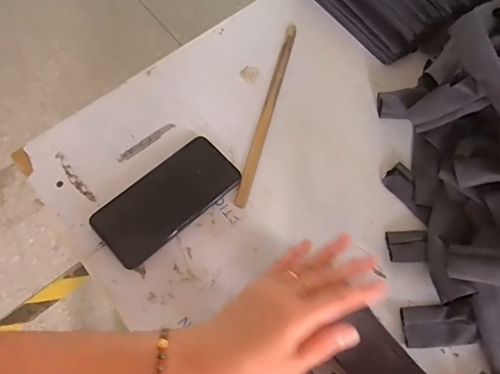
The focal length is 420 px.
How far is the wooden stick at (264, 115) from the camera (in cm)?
53.2
